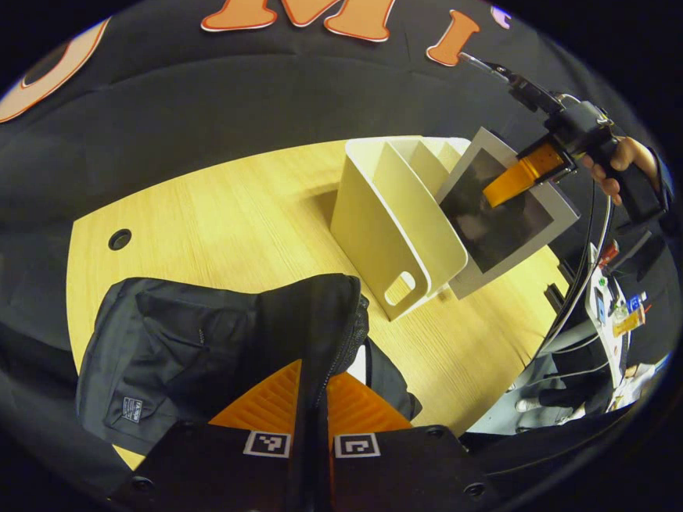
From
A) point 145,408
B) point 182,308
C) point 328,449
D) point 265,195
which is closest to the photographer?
point 328,449

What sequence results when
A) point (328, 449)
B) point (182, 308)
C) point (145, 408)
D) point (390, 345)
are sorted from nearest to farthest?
point (328, 449) → point (145, 408) → point (182, 308) → point (390, 345)

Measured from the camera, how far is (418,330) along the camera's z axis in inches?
15.44

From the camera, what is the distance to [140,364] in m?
0.22

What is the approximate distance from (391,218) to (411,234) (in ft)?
0.38

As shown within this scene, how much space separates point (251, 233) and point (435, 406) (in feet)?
1.56

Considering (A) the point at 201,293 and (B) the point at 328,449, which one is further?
(A) the point at 201,293

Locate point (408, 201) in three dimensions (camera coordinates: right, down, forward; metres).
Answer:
(0.105, -0.097, 0.375)

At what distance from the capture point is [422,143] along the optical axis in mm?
381

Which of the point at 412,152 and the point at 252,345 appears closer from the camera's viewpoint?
the point at 252,345

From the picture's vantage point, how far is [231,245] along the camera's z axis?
0.42 metres

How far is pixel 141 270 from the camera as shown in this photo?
35.3cm

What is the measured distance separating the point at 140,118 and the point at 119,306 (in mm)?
379

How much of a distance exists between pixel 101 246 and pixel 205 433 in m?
0.57

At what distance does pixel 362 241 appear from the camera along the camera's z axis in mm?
384

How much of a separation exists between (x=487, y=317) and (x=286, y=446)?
19.42 inches

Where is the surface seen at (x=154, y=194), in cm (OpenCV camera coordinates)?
(-43.7, -17.8, 45.8)

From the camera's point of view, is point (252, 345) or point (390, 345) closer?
point (252, 345)

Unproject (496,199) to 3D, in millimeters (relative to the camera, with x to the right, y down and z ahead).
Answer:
(190, -79, 256)

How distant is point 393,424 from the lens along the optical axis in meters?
0.07

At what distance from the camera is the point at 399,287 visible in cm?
39.9

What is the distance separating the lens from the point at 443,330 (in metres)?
0.40

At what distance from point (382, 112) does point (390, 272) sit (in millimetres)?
541
